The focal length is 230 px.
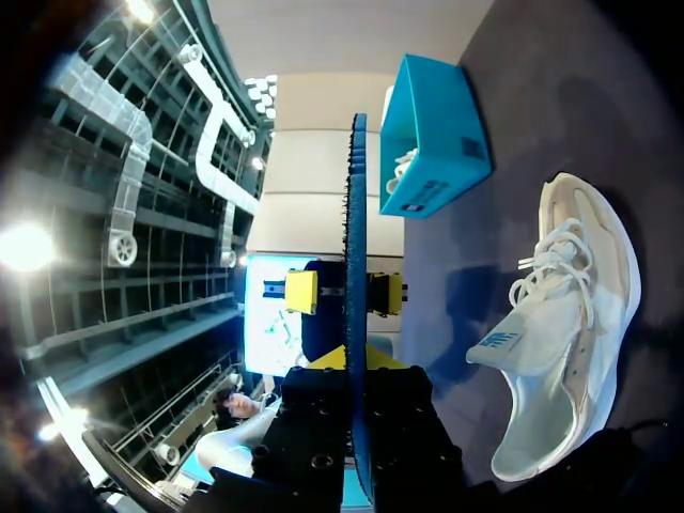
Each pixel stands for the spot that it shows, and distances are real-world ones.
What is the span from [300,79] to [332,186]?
1.124m

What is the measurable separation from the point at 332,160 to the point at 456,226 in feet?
6.697

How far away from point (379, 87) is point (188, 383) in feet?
23.504

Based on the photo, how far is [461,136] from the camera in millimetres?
312

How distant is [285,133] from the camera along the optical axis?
216.6 cm

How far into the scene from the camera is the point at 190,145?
3469 mm

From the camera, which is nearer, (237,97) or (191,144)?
(191,144)

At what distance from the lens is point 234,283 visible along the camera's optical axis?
6.290 metres

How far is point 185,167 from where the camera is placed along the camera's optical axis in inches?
139.00

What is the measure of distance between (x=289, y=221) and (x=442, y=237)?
1.722 m

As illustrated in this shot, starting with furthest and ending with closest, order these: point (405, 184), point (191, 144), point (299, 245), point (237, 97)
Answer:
point (237, 97), point (191, 144), point (299, 245), point (405, 184)

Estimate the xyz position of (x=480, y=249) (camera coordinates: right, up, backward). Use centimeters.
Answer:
(22.6, 2.4, -36.8)

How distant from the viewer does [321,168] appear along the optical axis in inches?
85.49

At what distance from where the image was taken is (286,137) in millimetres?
2164

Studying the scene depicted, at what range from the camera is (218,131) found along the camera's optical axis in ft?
12.989

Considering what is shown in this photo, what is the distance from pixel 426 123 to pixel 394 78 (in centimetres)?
162.5

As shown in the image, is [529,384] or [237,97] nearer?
[529,384]

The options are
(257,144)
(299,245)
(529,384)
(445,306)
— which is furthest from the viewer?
(257,144)

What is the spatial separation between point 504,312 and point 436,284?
282 millimetres

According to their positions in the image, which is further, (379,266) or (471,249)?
(379,266)

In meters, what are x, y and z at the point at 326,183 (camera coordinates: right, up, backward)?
(-0.309, 0.806, -2.166)

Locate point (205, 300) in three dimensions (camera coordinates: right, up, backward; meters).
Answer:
(-4.433, -1.112, -5.459)

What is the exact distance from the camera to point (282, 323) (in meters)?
1.741
